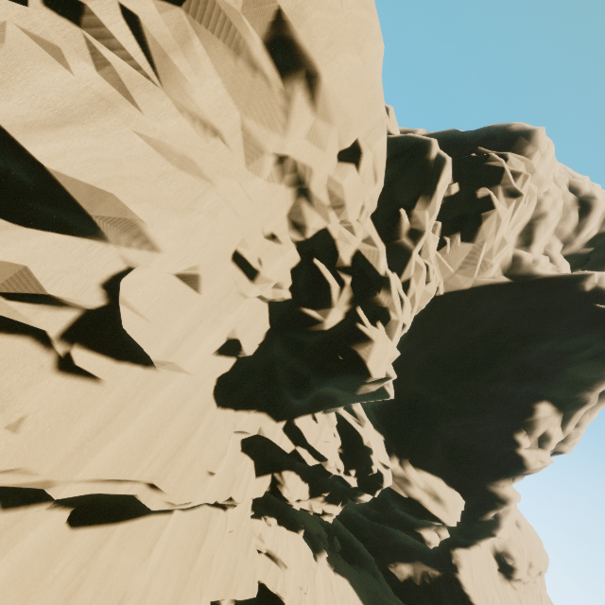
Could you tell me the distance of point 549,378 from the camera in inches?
917

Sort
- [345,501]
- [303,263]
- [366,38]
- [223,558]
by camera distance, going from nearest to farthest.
[366,38], [303,263], [223,558], [345,501]

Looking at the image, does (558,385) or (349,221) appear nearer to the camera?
(349,221)

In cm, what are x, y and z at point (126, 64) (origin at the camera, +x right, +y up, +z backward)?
(-275, 371, -473)

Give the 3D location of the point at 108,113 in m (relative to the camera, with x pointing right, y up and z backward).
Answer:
(-3.01, 2.92, -4.69)

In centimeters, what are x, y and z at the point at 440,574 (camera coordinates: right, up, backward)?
(1142, -2242, -2495)

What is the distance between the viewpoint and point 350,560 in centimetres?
3294

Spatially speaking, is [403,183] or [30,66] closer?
[30,66]

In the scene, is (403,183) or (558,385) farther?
(558,385)

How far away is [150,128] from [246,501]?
14246 mm

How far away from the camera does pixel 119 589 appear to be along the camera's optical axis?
7.79 metres

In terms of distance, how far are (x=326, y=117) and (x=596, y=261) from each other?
30.7 meters

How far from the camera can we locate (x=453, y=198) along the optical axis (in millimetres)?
18328

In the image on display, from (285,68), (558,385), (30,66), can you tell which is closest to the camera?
(30,66)

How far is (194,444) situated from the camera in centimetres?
897

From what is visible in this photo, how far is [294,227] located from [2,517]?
979cm

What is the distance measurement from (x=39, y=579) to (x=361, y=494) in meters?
18.7

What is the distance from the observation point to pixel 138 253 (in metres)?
6.12

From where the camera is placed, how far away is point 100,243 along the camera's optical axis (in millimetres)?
5523

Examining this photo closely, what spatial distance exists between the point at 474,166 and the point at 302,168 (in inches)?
631

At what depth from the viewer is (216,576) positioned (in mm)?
11148

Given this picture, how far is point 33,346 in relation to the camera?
5699mm

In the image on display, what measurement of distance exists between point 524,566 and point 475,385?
1986 cm
